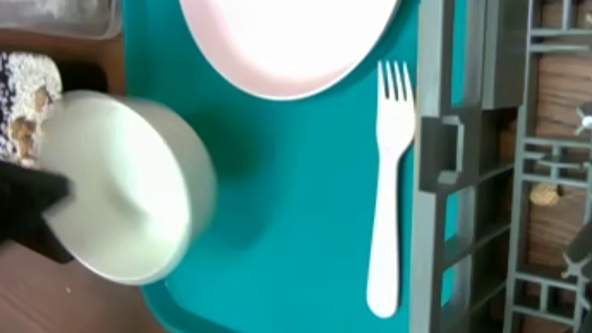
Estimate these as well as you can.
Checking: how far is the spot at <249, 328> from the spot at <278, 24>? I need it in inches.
9.1

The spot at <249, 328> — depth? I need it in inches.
17.4

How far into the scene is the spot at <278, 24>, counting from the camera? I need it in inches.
14.6

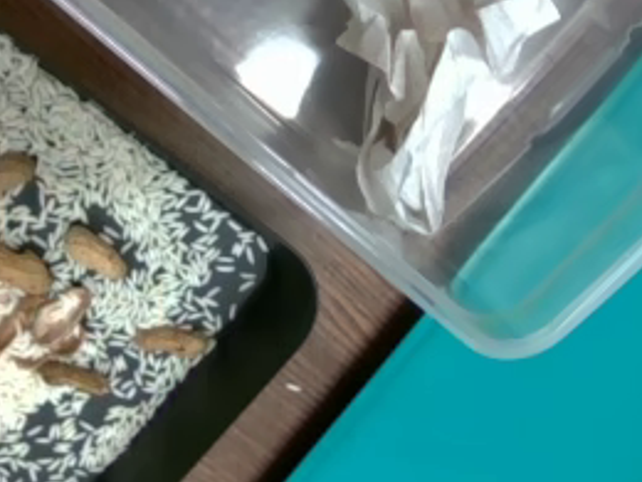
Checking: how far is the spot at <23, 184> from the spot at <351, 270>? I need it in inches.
5.0

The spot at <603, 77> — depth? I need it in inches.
12.0

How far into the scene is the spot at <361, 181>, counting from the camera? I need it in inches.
9.8

